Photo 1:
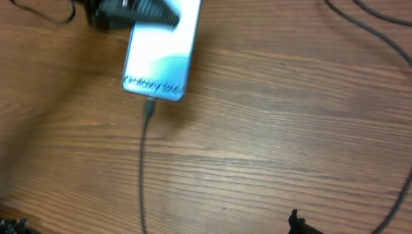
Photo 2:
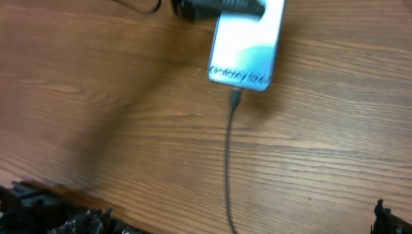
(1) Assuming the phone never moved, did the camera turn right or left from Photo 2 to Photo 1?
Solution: right
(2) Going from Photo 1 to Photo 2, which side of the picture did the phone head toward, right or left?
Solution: right
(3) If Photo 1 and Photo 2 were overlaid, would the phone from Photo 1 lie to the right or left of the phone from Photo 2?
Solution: left
